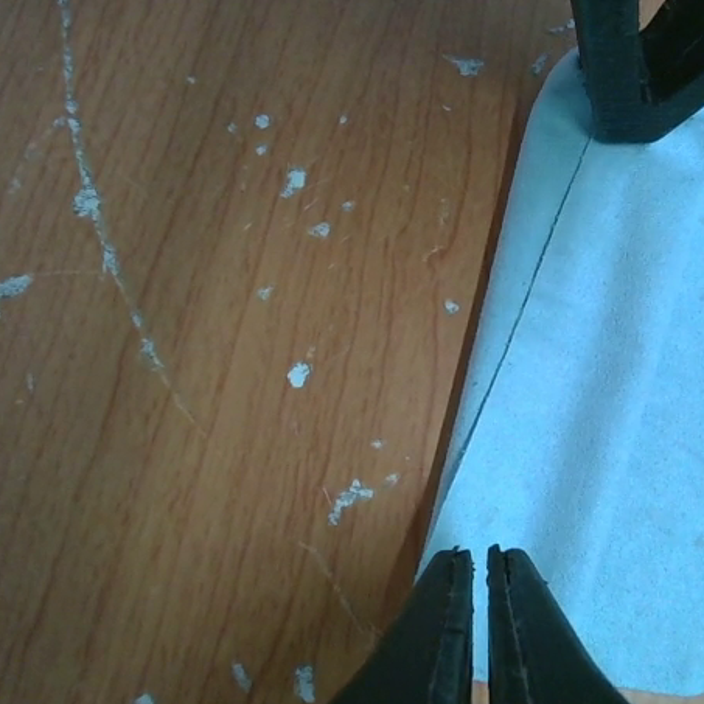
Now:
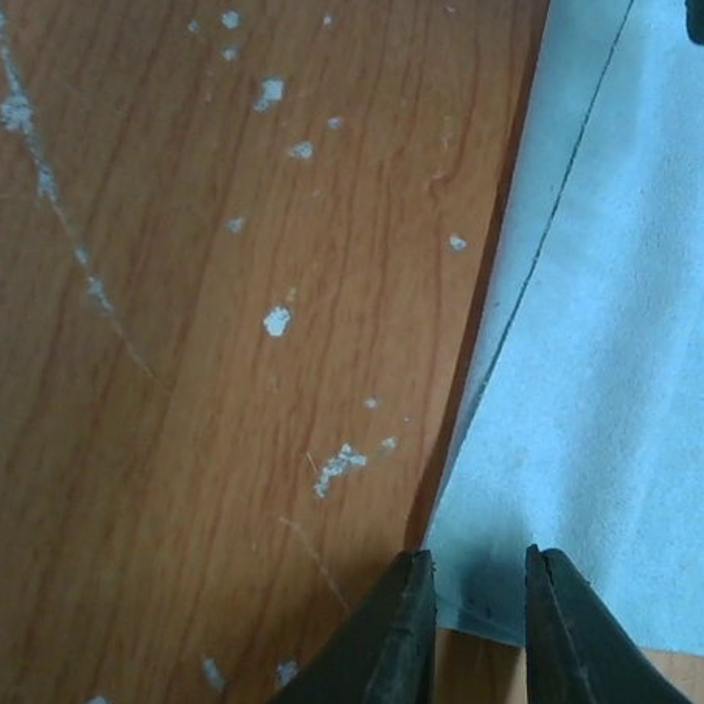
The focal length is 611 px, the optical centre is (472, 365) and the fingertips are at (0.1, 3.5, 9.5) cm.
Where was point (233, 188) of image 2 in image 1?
[263, 262]
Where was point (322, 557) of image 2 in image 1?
[335, 576]
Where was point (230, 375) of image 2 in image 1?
[259, 420]
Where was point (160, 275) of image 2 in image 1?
[202, 336]
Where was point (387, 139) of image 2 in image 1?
[392, 219]
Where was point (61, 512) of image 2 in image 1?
[117, 536]
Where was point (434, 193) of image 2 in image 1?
[432, 264]
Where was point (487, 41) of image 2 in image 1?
[478, 133]
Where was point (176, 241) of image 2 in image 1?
[215, 307]
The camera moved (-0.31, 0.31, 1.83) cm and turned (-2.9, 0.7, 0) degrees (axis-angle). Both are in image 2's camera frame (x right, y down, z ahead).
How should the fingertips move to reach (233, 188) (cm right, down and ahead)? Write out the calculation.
Same point in image 1: (263, 262)
Lens distortion: small
Without the rotation = (263, 262) rotated by (2.9, -0.7, 0) degrees = (252, 229)
Disparity in y = 229 - 188 = 41 px
Pixels from centre = 229 - 365 = -136 px
Depth = (focal length * move down - pixels from centre * move ahead) / disparity = (611 * 0.31 - (-136) * 1.83) / 41 = (189.41 - (-248.88)) / 41 = 438.29 / 41 = 10.7 cm
Right of the camera = (x - centre x) * depth / focal length = (233 - 472) * 10.7 / 611 = -4.2 cm
Down from the camera = (y - centre y) * depth / focal length = (188 - 365) * 10.7 / 611 = -3.1 cm
From the fingertips = (right, down, depth) - fingertips = (-4.2, -3.1, 10.7) - (0.1, 3.5, 9.5) = (-4.3, -6.6, 1.2) cm
Between the fingers? no
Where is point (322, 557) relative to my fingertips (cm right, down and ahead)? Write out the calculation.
Same point in image 1: (335, 576)
Lens distortion: small
Without the rotation = (335, 576) rotated by (2.9, -0.7, 0) degrees = (329, 542)
Disparity in y = 542 - 557 = -15 px
Pixels from centre = 542 - 365 = 177 px
Depth = (focal length * move down - pixels from centre * move ahead) / disparity = (611 * 0.31 - 177 * 1.83) / (-15) = (189.41 - 323.91) / (-15) = -134.5 / (-15) = 9.0 cm
Right of the camera = (x - centre x) * depth / focal length = (322 - 472) * 9.0 / 611 = -2.2 cm
Down from the camera = (y - centre y) * depth / focal length = (557 - 365) * 9.0 / 611 = 2.8 cm
From the fingertips = (right, down, depth) - fingertips = (-2.2, 2.8, 9.0) - (0.1, 3.5, 9.5) = (-2.3, -0.7, -0.5) cm
Between the fingers? maybe
